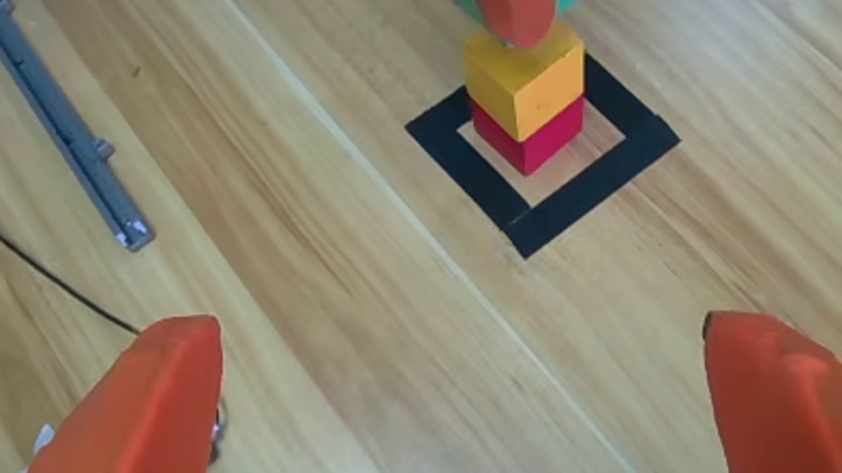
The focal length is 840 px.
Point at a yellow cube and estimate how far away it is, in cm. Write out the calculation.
Pixel: (523, 86)
Edges: (470, 92), (583, 72)
Size in the image = sqrt((583 - 470)^2 + (92 - 72)^2) = 115 px
Real size ≈ 5.3 cm
Depth = focal length * real size / size in the image = 840 * 5.3 / 115 = 38.7 cm
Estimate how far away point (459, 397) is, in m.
0.401
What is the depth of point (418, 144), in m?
0.449
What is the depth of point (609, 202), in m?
0.423
